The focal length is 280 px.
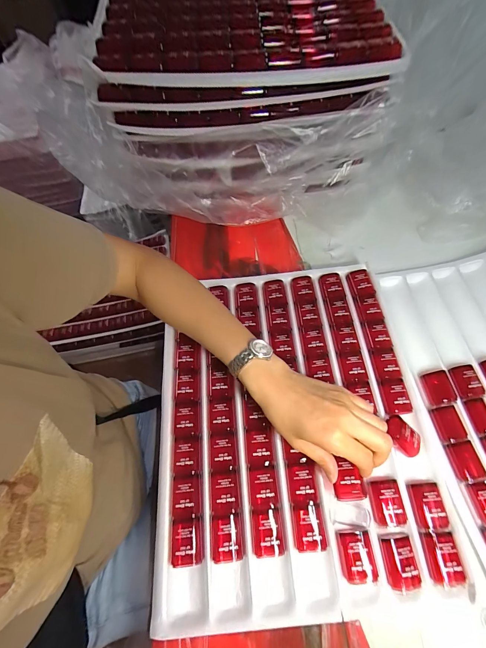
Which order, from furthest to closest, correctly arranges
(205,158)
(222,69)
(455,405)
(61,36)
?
(61,36) > (205,158) > (222,69) > (455,405)

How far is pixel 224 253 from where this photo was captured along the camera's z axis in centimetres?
53.6

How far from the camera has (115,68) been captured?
368 millimetres

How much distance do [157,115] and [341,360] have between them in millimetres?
390

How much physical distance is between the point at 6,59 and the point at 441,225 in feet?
6.646

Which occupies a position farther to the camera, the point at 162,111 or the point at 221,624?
the point at 162,111

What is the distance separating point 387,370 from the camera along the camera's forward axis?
0.330 metres

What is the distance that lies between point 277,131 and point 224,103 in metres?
0.074

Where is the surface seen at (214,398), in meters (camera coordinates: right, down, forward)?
(-0.033, 0.092, 0.337)

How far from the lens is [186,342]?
36.8 centimetres

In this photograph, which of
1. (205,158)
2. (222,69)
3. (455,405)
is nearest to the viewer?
(455,405)

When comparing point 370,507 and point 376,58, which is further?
point 376,58

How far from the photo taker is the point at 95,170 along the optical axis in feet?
1.497

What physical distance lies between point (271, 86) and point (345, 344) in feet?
1.077

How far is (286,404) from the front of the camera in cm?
25.3

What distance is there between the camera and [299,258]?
1.606 ft

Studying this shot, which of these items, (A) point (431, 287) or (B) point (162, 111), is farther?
(A) point (431, 287)

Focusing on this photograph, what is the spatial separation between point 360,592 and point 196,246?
21.62 inches

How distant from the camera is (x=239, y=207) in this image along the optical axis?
0.434 meters

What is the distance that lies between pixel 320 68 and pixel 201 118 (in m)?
0.156

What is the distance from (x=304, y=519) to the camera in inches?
10.32

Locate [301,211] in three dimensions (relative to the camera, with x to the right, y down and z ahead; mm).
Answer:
(90, -166, 439)

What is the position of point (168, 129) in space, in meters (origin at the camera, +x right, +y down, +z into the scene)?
(-0.095, -0.251, 0.404)
